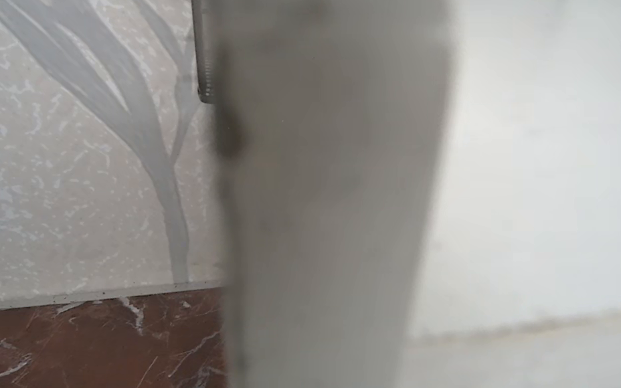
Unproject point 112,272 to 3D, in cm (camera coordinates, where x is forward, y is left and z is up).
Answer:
(53.7, 24.1, -9.0)

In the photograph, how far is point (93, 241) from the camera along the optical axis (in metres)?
0.513

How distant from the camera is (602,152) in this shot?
0.207 ft

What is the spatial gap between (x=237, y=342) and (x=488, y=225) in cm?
3.0

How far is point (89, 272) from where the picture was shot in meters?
0.530

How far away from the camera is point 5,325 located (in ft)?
1.548

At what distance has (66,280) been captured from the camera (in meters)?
0.528

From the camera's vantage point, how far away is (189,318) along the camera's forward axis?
49.5 centimetres

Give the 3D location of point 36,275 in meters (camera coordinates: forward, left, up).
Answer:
(0.518, 0.324, -0.090)

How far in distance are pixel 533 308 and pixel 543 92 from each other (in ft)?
0.157

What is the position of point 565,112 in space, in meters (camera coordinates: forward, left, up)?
(0.072, -0.040, 0.012)

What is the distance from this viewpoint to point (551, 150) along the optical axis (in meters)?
0.063

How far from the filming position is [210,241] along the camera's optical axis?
546 millimetres

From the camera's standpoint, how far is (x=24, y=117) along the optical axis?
431 mm
